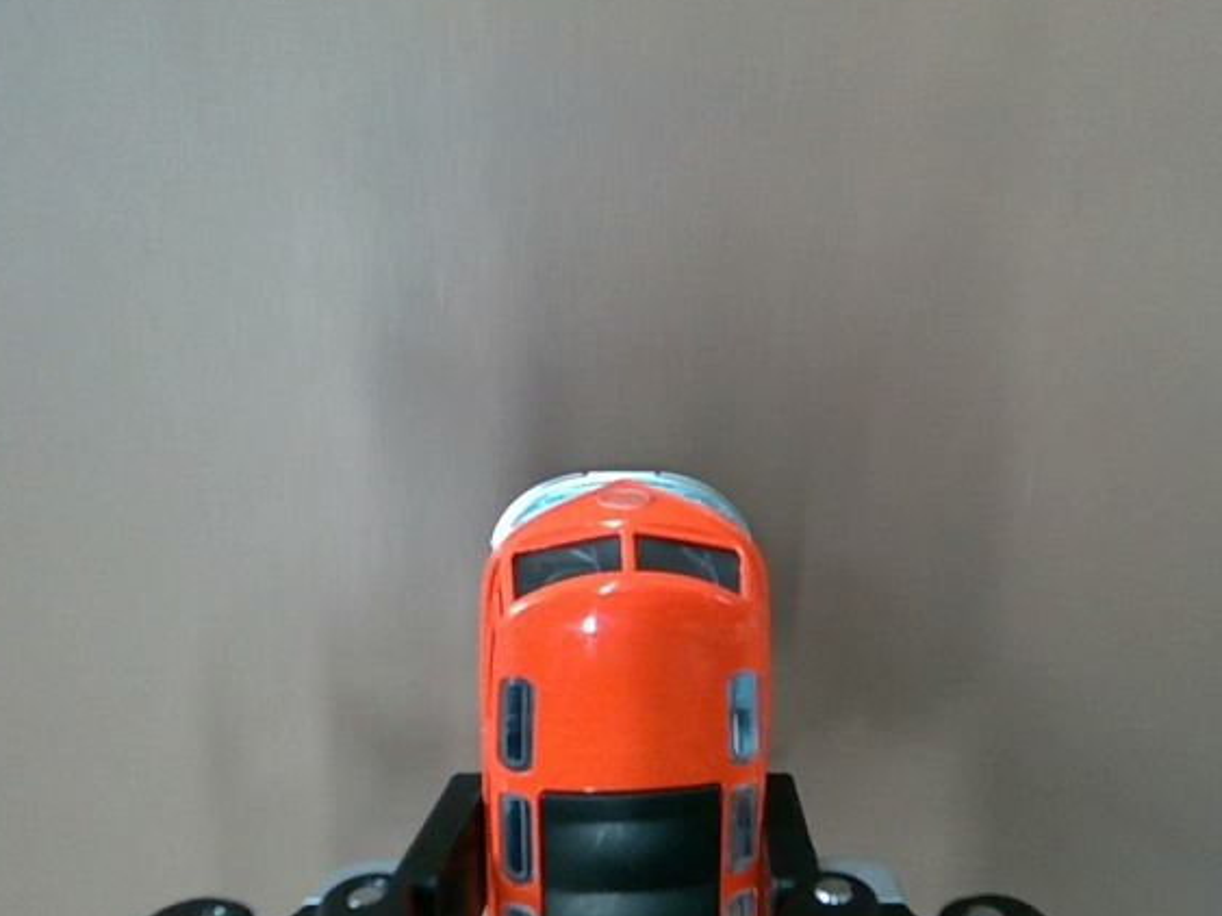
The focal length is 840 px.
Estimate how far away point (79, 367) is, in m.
0.155
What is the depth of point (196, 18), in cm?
15.1
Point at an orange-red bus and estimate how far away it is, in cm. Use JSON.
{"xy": [626, 580], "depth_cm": 11.9}
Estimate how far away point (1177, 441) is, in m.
0.181
